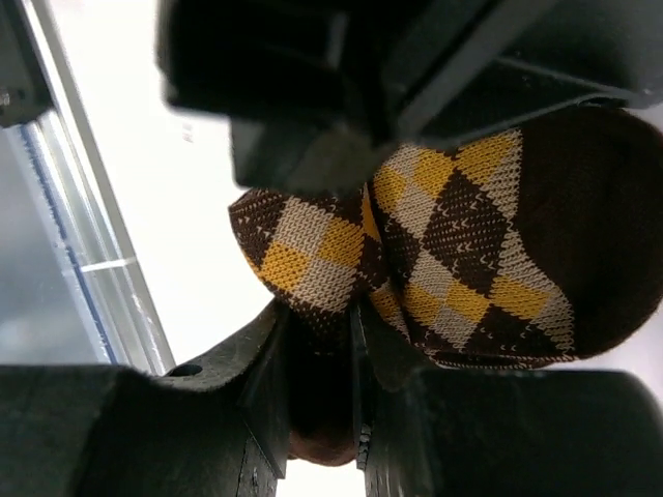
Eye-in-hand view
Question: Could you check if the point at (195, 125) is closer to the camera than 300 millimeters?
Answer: yes

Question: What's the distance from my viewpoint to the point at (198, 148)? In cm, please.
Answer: 19 centimeters

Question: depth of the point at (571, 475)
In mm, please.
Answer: 29 millimeters

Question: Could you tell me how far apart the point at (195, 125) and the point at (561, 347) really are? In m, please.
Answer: 0.17 meters

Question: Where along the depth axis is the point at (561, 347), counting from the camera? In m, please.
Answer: 0.11 meters

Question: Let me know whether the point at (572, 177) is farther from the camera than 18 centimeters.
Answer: no

